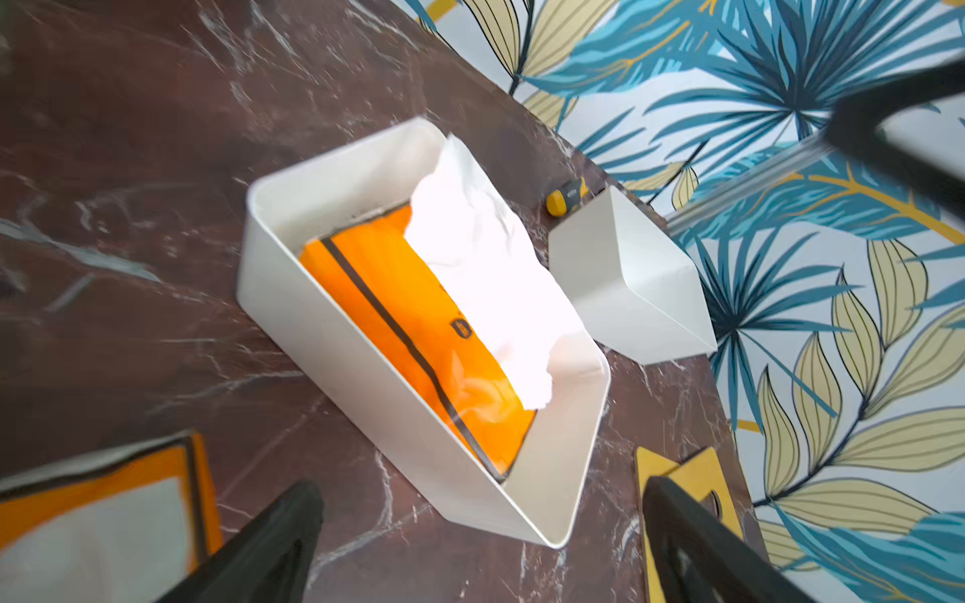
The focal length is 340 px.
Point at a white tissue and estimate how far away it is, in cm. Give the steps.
Position in the image: (485, 262)
Edges: (454, 301), (533, 246)
Span in the image = √((533 − 454)² + (301 − 246)²) = 96 px
Actual span ≈ 5.8 cm
Distance = focal length × actual span ÷ span in the image = 340 × 5.8 ÷ 96 = 20.5 cm
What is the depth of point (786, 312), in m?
0.64
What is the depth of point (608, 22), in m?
0.46
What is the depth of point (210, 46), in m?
0.24
